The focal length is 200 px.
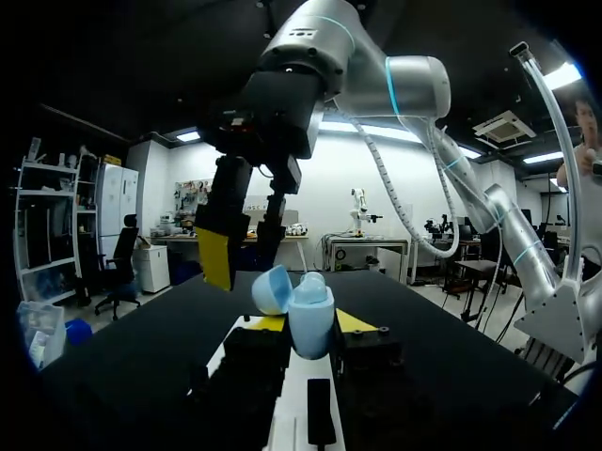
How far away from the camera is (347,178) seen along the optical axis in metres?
3.149

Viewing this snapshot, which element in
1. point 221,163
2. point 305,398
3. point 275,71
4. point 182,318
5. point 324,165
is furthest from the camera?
point 324,165

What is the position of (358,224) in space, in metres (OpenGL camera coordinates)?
(0.633, 0.180, -2.801)

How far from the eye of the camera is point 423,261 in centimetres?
326.2

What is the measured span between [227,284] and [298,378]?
163 millimetres

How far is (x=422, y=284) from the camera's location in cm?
278.6

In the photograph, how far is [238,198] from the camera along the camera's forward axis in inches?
4.29

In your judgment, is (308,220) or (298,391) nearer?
(298,391)

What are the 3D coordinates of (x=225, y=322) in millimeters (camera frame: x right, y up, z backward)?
(-170, -164, -324)

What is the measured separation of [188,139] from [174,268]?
2.204 metres

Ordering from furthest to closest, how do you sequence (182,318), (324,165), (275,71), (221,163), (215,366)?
(324,165)
(182,318)
(215,366)
(275,71)
(221,163)

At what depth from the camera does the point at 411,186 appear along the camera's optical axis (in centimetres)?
319.3

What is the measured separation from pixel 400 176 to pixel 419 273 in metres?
1.814

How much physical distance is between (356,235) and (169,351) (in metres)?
2.503

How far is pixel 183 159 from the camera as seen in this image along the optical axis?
3.005 meters

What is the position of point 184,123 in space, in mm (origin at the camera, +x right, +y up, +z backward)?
(-2339, 2039, -2568)

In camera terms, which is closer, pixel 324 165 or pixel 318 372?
pixel 318 372

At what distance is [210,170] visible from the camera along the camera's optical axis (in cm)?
303.8

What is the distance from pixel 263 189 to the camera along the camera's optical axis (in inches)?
121.82

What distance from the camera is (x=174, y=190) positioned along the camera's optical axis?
3.017 metres

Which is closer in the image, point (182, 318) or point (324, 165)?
point (182, 318)

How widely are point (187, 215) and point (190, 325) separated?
11.270 feet

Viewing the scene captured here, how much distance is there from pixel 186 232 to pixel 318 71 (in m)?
3.443
